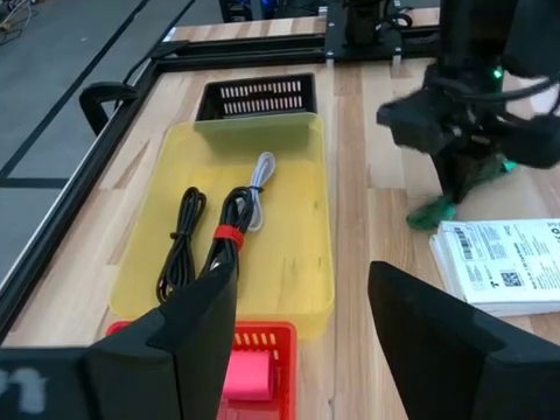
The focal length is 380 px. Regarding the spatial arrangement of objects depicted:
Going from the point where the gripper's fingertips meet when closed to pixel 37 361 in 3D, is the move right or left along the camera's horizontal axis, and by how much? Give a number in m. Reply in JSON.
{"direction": "left", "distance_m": 0.031}

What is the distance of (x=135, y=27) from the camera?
10.432 ft

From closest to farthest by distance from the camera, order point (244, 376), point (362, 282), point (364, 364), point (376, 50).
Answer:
1. point (244, 376)
2. point (364, 364)
3. point (362, 282)
4. point (376, 50)

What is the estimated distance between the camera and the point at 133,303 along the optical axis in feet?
1.135

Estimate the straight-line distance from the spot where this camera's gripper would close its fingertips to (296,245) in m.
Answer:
0.300

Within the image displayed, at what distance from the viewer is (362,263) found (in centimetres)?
38.5

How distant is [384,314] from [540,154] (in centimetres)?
27.7

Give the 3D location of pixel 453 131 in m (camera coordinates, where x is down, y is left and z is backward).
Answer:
(-0.066, -0.145, -0.319)

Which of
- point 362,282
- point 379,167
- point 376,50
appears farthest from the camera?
point 376,50

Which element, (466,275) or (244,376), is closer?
(244,376)

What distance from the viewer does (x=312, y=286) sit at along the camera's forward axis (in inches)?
14.72

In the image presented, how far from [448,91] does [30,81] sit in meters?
3.223

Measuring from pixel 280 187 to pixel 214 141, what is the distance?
10.7cm

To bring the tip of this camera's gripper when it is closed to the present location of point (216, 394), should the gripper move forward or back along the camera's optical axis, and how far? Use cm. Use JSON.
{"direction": "back", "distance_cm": 2.8}

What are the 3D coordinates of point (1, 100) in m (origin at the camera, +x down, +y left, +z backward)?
(-0.759, 1.935, -2.565)

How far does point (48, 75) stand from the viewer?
2.749m

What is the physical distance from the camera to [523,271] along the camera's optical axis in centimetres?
32.1

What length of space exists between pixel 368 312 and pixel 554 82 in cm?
22.9

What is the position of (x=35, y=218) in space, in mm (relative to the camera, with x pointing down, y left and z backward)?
(41, 1148, -1736)

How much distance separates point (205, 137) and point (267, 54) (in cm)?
27.3

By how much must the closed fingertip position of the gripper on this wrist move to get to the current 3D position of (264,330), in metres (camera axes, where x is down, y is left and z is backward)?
(0.073, 0.020, -0.182)

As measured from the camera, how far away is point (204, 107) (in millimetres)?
529

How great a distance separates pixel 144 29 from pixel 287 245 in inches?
130.69

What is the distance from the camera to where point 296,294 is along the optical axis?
37.0cm

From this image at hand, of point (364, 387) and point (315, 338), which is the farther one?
point (315, 338)

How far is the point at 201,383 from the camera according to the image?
2.77 inches

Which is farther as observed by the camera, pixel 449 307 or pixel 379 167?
pixel 379 167
